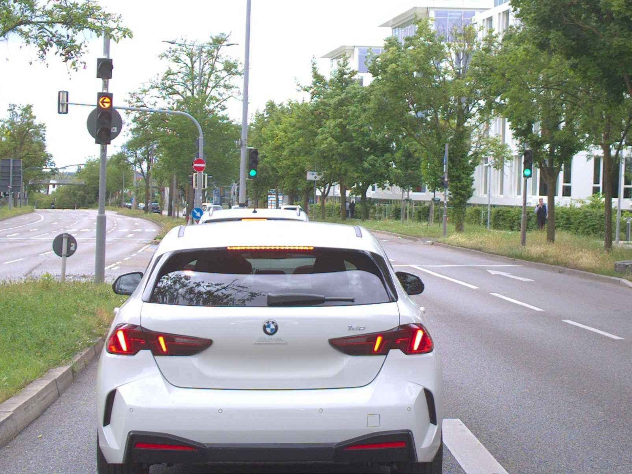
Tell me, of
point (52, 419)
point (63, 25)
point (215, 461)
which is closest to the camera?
point (215, 461)

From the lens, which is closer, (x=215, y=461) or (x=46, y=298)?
(x=215, y=461)

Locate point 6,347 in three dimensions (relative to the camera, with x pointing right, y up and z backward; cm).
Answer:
(-285, -101, -1241)

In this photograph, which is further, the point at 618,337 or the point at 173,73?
the point at 173,73

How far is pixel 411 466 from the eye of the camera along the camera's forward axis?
650 centimetres

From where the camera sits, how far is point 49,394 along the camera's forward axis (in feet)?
34.0

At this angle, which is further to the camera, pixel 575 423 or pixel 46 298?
pixel 46 298

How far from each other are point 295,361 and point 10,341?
6.80m

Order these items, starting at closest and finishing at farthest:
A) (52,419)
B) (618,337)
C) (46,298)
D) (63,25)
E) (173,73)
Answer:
(52,419) → (63,25) → (618,337) → (46,298) → (173,73)

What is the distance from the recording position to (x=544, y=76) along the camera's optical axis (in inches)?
1550

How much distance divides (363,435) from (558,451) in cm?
280

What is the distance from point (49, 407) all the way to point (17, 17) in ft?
23.3

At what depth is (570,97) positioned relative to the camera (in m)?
39.8

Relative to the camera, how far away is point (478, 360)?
1428cm

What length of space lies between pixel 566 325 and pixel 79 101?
138ft

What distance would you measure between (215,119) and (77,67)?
163ft

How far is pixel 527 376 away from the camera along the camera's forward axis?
12.9m

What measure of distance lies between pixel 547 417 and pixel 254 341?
4.49 meters

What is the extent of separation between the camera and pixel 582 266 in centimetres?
3403

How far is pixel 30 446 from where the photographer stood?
29.1 feet

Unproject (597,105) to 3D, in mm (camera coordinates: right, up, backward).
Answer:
(7848, 3636, -37764)

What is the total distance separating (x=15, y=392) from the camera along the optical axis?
9915 millimetres

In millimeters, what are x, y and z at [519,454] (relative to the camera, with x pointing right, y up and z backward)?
(1306, -1389, -8711)
